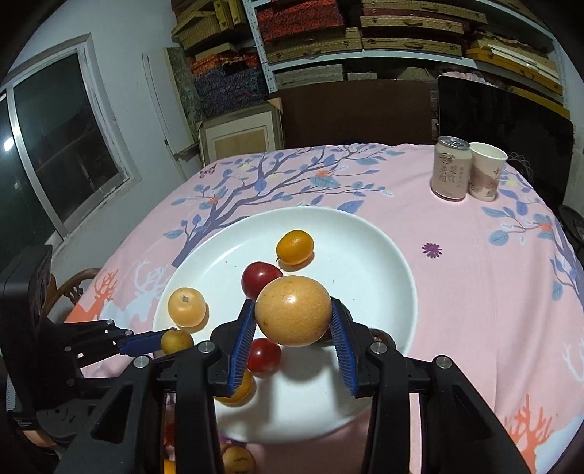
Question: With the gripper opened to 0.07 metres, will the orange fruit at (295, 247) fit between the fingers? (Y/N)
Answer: Y

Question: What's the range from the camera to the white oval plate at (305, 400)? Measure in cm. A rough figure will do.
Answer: Roughly 14 centimetres

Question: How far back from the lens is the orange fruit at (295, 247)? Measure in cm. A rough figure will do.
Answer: Roughly 23 centimetres

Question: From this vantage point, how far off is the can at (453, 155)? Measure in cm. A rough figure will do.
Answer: Roughly 24 centimetres

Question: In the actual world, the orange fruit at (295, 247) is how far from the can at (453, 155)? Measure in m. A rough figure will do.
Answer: Roughly 0.26 metres

